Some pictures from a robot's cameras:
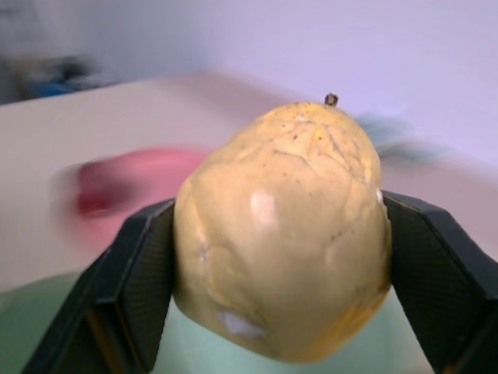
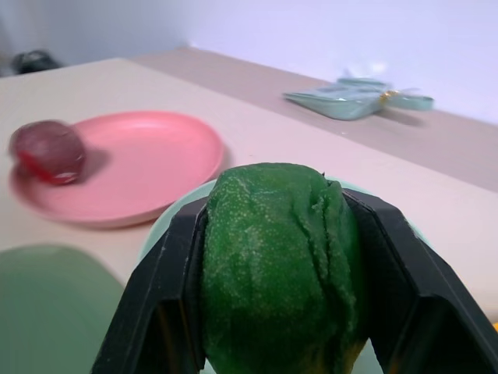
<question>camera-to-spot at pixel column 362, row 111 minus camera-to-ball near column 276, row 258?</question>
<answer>383 millimetres</answer>
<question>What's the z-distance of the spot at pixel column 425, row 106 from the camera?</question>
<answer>421 millimetres</answer>
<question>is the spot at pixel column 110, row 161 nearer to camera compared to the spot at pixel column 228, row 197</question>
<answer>Nope</answer>
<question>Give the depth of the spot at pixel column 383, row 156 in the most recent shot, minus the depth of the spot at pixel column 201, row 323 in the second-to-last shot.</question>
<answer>278 millimetres</answer>
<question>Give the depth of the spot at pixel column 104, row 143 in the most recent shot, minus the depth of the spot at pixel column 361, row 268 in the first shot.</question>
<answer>281 millimetres</answer>
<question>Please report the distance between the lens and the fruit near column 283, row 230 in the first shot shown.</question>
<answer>65 millimetres</answer>
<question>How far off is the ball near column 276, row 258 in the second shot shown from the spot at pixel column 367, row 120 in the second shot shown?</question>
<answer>418 millimetres</answer>
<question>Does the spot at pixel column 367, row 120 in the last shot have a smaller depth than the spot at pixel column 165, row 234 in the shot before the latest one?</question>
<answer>Nope</answer>
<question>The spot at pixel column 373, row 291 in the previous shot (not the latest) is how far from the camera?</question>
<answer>74 millimetres</answer>
